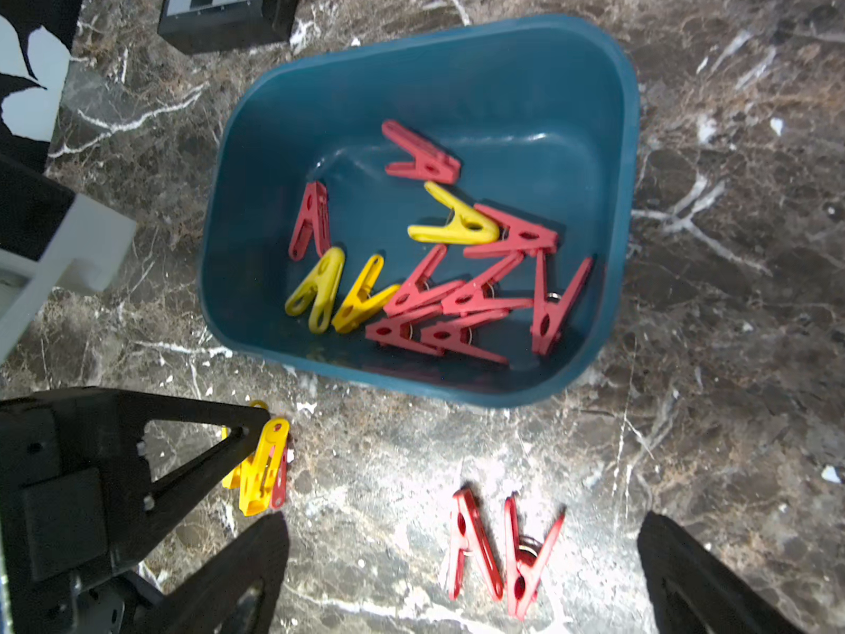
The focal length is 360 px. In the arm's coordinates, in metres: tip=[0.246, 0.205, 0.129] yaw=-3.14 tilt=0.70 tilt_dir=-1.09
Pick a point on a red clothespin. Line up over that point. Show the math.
Red clothespin: at (524, 564)
Going straight down, the gripper lands at: (536, 451)
Error right in the picture ~ -0.006 m
Error up in the picture ~ -0.054 m
Picture right, in the arm's axes = (cos(yaw), sin(yaw)) = (cos(-3.14), sin(-3.14)) = (-1.000, -0.002)
Picture up, in the arm's axes = (-sin(yaw), cos(yaw)) = (0.002, -1.000)
Move = error right * picture right + error up * picture up = -0.006 * (-1.000, -0.002) + (-0.054) * (0.002, -1.000) = (0.006, 0.054) m
New position = tip + move = (0.246, 0.205) + (0.006, 0.054) = (0.252, 0.259) m
Distance to move = sqrt(0.006**2 + 0.054**2) = 0.054 m
Lined up already (within 0.02 m)? 0.054 >= 0.02, so no
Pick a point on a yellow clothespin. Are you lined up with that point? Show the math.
Yellow clothespin: at (471, 227)
Going straight down, the gripper lands at: (536, 451)
Error right in the picture ~ -0.037 m
Error up in the picture ~ 0.125 m
Picture right, in the arm's axes = (cos(yaw), sin(yaw)) = (cos(-3.14), sin(-3.14)) = (-1.000, -0.002)
Picture up, in the arm's axes = (-sin(yaw), cos(yaw)) = (0.002, -1.000)
Move = error right * picture right + error up * picture up = -0.037 * (-1.000, -0.002) + 0.125 * (0.002, -1.000) = (0.037, -0.125) m
New position = tip + move = (0.246, 0.205) + (0.037, -0.125) = (0.283, 0.080) m
Distance to move = sqrt(0.037**2 + (-0.125)**2) = 0.130 m
Lined up (within 0.02 m)? 0.130 >= 0.02, so no
